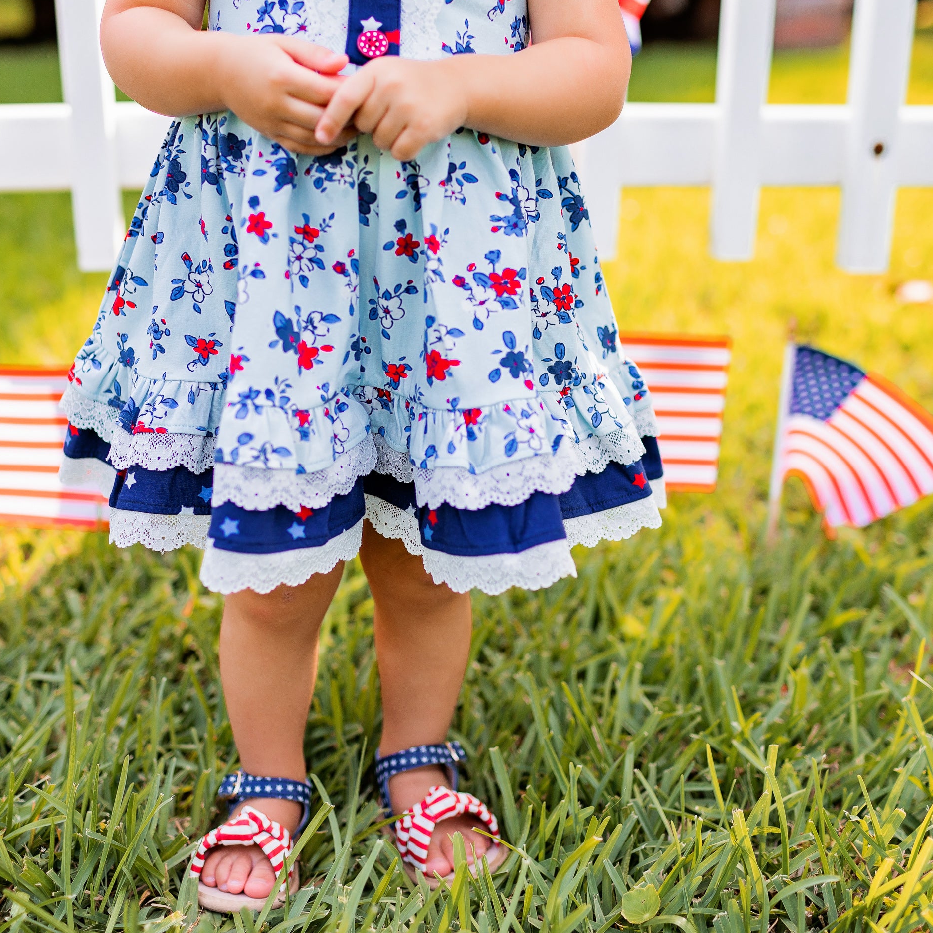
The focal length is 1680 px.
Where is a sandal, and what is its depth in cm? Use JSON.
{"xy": [434, 809], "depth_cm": 80.9}
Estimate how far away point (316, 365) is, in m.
0.721
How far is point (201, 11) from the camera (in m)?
0.767
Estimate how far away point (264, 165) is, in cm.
71.9
